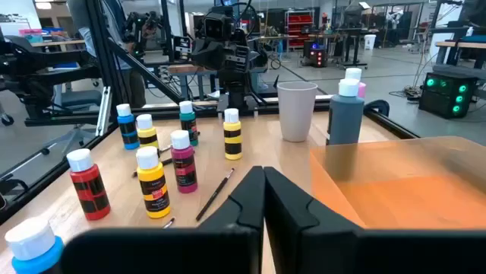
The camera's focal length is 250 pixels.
Would it be false to say the cup is to the right of the white cap at (29, 238) from the camera's view? Return JSON.
=> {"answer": "no"}
To shrink the gap between the white cap at (29, 238) and the cup, which way in the picture should the white cap at (29, 238) be slid, right or left? Return JSON.
=> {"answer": "right"}
Making a collage where they overlap and the real depth order is kept, which of the cup or the white cap at (29, 238) goes behind? Return JSON.
=> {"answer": "the cup"}
